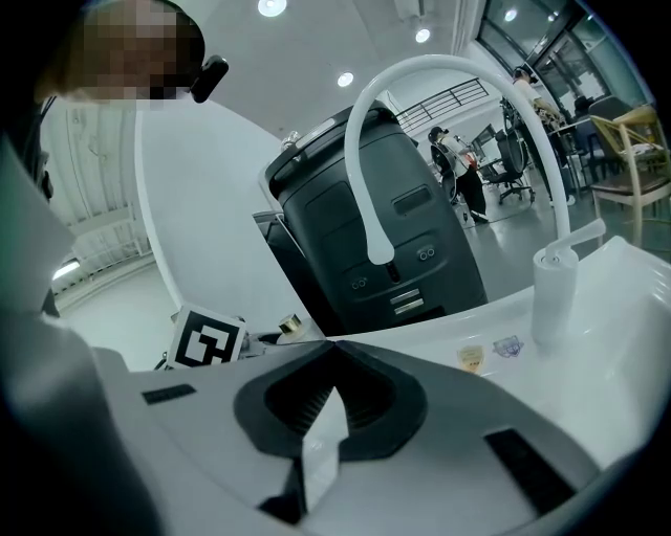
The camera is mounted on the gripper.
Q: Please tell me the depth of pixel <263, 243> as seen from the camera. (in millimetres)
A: 406 millimetres from the camera.
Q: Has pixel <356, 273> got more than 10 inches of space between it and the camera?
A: yes
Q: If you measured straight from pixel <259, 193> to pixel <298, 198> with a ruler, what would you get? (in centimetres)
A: ~152.2 centimetres
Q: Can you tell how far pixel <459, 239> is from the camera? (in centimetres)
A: Roughly 42.8 centimetres.
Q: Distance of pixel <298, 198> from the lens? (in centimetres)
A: 51.1 centimetres from the camera.
